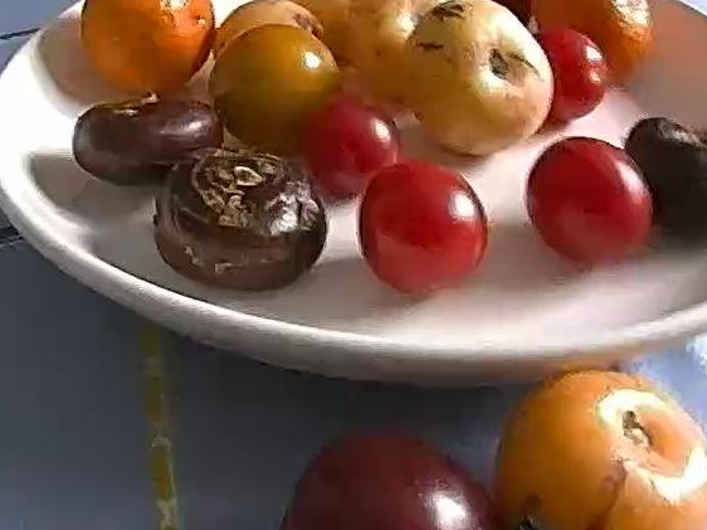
Prompt: To shove the white plate at <526, 315> toward the middle of the image, which side of it do you press on, left or right?
Response: right

Prompt: If the items were numbered upward starting from the bottom of the picture, which of the orange fruit at <149, 20> or the dark brown fruit at <239, 219> gets the larger number?
Response: the orange fruit

